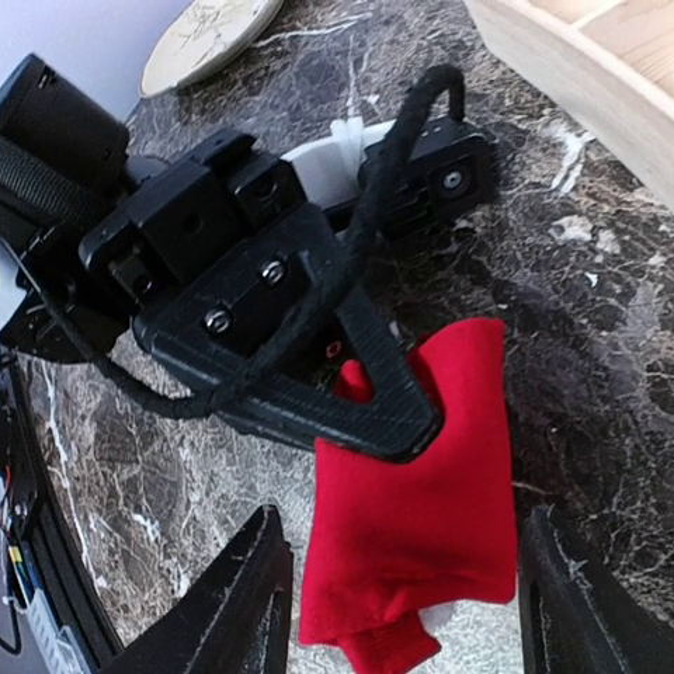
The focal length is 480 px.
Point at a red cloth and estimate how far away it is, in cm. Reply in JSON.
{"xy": [410, 537], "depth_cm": 10.6}
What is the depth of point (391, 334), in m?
0.125
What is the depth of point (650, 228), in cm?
16.1
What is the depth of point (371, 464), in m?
0.112
